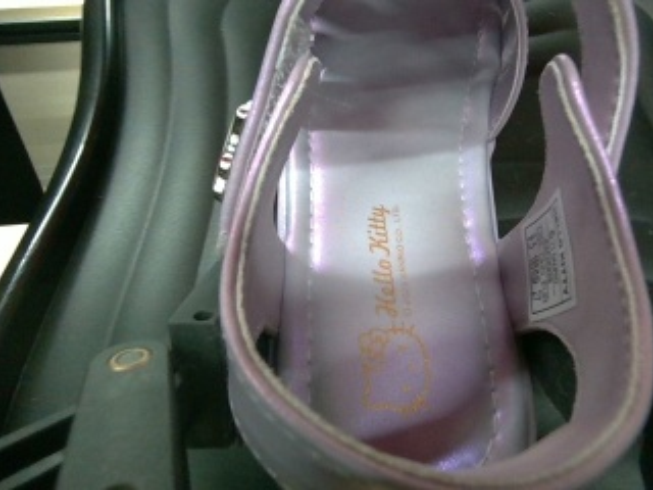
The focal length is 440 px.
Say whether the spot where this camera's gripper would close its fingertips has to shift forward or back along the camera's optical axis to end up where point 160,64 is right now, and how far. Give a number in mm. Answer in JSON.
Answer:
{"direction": "forward", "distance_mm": 54}

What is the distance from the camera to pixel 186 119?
15.5cm

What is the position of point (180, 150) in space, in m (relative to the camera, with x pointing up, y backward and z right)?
(0.031, -0.148, -0.048)

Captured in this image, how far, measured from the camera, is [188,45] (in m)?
0.172

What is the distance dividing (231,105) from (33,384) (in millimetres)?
103

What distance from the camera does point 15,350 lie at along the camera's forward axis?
112 millimetres

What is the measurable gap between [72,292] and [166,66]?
0.298ft

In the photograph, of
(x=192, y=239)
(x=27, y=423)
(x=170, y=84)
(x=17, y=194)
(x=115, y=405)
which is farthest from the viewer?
(x=17, y=194)

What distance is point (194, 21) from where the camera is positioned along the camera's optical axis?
0.586ft

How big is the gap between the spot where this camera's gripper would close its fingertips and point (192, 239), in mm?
58

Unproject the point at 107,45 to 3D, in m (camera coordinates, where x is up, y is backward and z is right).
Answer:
(0.072, -0.164, -0.079)

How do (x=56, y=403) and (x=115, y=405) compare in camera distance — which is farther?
(x=56, y=403)

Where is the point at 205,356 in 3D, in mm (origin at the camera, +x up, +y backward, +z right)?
(-18, -74, -20)

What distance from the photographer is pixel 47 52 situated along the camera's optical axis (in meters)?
1.155

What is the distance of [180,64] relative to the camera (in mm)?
168

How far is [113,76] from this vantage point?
0.159 m

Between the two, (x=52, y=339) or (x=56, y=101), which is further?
(x=56, y=101)

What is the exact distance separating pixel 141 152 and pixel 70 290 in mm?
50

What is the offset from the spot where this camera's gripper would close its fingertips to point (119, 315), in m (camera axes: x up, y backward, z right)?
(-0.011, -0.006, -0.070)

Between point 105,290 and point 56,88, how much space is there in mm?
1361

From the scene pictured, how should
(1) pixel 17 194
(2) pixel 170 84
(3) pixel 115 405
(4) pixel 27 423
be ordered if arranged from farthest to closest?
(1) pixel 17 194
(2) pixel 170 84
(4) pixel 27 423
(3) pixel 115 405

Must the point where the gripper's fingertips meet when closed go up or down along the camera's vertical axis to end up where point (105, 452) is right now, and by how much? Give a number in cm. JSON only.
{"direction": "down", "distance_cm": 1.7}

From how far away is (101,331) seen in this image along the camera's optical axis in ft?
0.383

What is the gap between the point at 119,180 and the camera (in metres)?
0.141

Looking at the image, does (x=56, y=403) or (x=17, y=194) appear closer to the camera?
(x=56, y=403)

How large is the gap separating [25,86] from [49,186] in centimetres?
132.8
